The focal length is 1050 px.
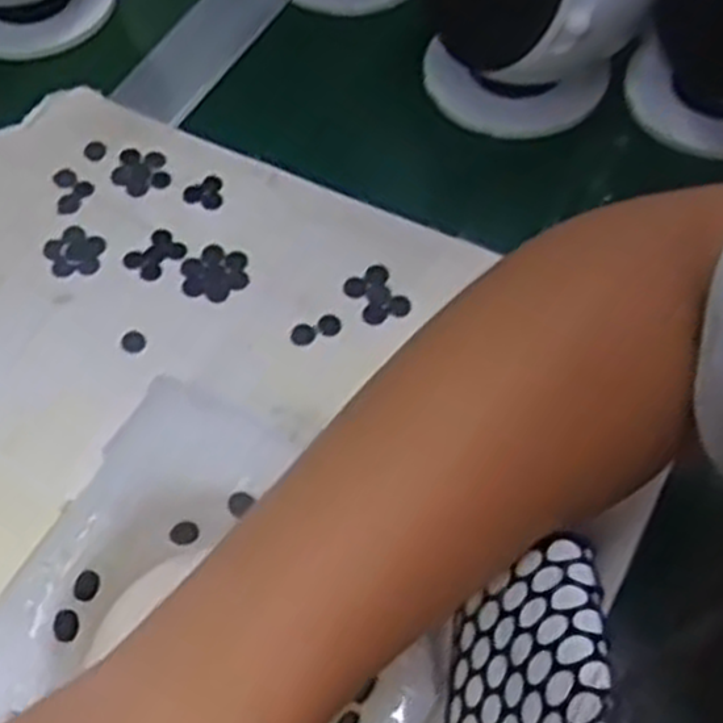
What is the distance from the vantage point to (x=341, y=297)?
0.441 metres

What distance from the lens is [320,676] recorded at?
0.285 m

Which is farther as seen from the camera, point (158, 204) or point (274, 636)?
point (158, 204)

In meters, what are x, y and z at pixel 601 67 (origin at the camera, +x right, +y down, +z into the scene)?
(0.107, -0.131, 0.486)

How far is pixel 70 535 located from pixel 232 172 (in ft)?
0.684

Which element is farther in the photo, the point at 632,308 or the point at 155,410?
the point at 155,410

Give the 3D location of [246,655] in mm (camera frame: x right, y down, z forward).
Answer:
(-31, 80, 281)

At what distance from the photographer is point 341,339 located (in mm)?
433

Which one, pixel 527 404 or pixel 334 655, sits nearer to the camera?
pixel 334 655

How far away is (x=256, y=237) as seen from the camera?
1.519ft

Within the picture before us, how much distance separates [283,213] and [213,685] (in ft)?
0.816

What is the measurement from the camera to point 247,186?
0.482 metres

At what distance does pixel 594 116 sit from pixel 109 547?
0.296 m

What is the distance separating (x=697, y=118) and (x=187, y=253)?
0.779 ft

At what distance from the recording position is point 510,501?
0.318 metres

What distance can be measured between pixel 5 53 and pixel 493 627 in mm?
407

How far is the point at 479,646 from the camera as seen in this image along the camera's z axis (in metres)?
0.304

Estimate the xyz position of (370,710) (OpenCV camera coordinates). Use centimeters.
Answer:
(0.3, 10.6, 31.1)

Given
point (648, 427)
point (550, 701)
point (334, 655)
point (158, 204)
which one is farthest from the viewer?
point (158, 204)

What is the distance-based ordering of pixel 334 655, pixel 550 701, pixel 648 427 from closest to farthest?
pixel 550 701 → pixel 334 655 → pixel 648 427

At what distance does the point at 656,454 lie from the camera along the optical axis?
322 mm

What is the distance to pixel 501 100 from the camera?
0.493m

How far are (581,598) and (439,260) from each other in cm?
20.4
